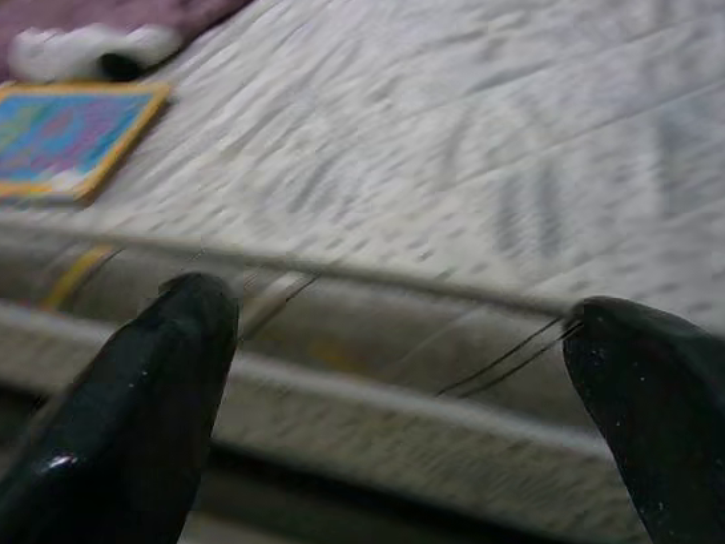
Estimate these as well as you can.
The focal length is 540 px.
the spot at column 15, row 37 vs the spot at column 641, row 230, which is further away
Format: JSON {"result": "spot at column 15, row 37"}
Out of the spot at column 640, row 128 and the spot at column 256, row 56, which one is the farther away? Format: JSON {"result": "spot at column 256, row 56"}
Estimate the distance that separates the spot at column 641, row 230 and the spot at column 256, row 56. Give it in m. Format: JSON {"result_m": 0.433}
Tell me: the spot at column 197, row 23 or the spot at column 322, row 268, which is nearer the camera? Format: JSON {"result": "spot at column 322, row 268"}
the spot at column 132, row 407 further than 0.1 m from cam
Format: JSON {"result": false}
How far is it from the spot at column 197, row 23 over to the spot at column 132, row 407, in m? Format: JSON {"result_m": 0.669}
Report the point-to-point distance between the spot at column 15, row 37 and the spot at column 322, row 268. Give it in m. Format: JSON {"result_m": 0.447}
